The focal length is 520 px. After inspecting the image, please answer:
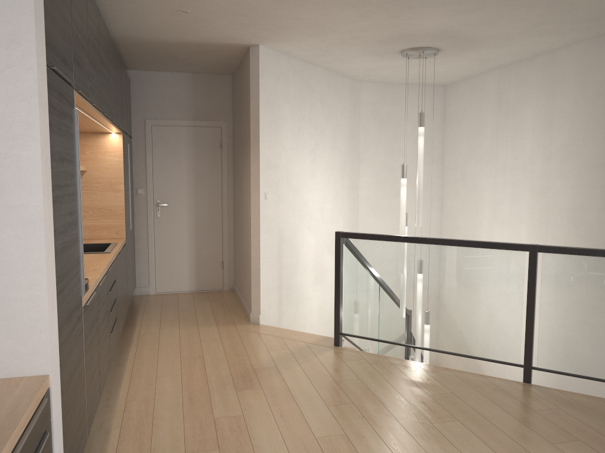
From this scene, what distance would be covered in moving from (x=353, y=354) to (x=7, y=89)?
10.8 ft

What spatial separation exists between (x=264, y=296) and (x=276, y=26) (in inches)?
99.5

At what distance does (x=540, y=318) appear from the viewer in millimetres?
3698

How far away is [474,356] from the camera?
3958 millimetres

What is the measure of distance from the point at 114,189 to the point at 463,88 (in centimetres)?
444

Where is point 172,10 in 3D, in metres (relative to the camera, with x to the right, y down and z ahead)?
(-0.97, -1.61, 3.91)

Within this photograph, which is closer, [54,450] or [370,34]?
[54,450]

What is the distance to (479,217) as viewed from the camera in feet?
21.0

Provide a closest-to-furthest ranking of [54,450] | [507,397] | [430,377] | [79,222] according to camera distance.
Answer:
[54,450] < [79,222] < [507,397] < [430,377]

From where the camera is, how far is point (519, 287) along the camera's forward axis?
375cm

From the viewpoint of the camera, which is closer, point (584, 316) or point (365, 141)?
point (584, 316)

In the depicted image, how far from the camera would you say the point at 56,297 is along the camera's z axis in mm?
2049

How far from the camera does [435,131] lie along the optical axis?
7177mm

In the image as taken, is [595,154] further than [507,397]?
Yes

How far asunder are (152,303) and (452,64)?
431cm

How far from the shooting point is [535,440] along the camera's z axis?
2.94 m

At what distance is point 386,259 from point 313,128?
7.17 feet

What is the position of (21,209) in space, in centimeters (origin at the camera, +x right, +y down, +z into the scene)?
(-100, -6, 186)

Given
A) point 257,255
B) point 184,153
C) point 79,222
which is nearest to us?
point 79,222

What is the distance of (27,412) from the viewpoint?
5.37 ft

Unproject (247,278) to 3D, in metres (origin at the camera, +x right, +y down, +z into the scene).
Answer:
(-0.58, 0.54, 5.50)

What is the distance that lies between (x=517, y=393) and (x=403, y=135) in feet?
13.8

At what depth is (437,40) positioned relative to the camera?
474 cm
